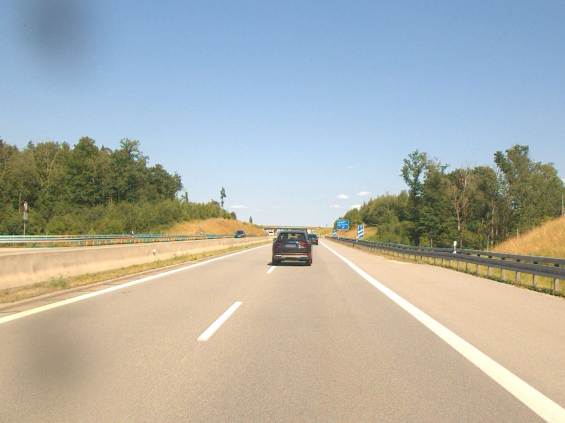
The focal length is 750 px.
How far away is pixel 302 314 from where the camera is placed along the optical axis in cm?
1423

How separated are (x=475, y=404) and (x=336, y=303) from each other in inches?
391

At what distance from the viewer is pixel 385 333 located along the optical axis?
37.8ft

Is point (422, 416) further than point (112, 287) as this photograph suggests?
No

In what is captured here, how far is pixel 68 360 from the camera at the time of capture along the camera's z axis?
901cm

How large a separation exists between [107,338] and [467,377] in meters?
5.33

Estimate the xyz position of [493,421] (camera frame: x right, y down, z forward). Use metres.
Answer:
(1.74, 1.65, 6.05)

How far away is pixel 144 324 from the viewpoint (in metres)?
12.5

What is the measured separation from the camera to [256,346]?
10226mm

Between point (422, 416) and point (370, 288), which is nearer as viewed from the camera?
point (422, 416)

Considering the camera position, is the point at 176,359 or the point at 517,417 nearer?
the point at 517,417

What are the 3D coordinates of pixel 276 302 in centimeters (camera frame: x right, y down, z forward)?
(-12, 194, 1663)

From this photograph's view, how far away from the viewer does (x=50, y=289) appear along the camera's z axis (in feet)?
62.2

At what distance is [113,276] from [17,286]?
6687mm

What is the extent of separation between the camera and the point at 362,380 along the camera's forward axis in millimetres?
7881

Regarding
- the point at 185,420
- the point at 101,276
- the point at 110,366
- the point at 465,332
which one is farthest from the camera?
the point at 101,276

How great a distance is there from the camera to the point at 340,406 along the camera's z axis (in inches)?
263

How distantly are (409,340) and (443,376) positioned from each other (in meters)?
2.77

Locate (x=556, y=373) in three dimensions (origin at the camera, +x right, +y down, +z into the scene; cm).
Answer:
(307, 173, 820)

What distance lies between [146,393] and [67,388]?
33.1 inches

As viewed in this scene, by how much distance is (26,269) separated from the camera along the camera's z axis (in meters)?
18.8

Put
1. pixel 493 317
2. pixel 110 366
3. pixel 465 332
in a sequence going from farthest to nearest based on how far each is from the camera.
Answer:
pixel 493 317 → pixel 465 332 → pixel 110 366

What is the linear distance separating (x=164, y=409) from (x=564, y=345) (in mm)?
6315
